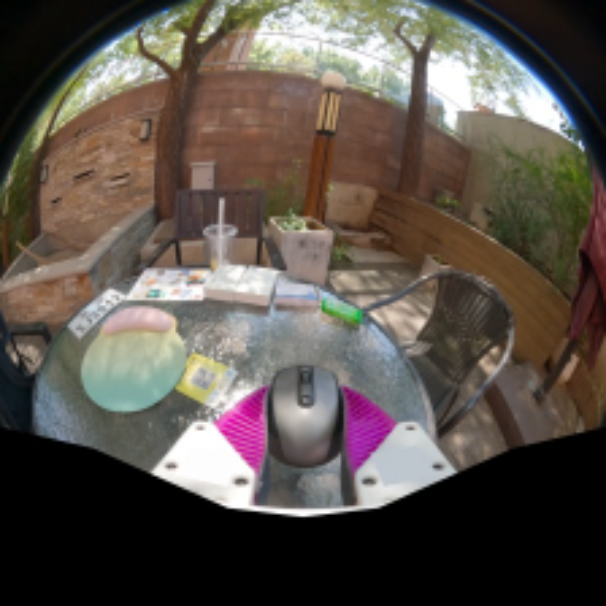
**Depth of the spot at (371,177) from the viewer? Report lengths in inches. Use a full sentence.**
The distance between the lens and the spot at (371,177) is 132.7 in.

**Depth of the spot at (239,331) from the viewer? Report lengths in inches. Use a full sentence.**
The distance between the lens and the spot at (239,331) is 17.3 in.

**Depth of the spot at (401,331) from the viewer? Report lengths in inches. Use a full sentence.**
The distance between the lens and the spot at (401,331) is 71.3 in.

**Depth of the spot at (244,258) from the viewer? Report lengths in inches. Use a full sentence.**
The distance between the lens and the spot at (244,258) is 88.6 in.

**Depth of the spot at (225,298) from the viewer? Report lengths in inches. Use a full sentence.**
The distance between the lens and the spot at (225,298) is 20.0 in.

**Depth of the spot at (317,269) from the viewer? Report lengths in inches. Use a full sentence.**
The distance between the lens and the spot at (317,269) is 77.5 in.

